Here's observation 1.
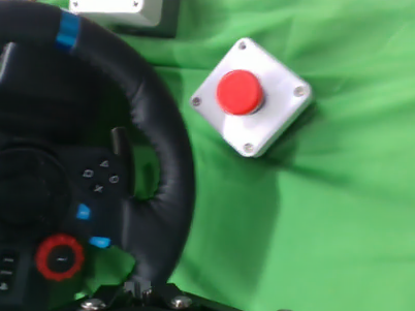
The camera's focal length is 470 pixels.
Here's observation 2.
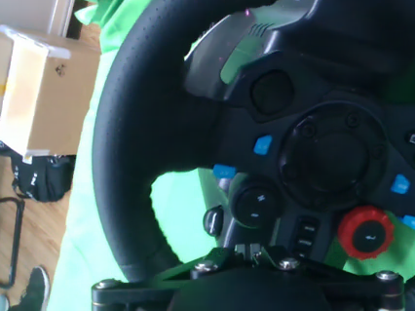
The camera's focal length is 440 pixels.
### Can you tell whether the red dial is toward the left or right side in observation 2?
right

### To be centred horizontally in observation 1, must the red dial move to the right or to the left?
right

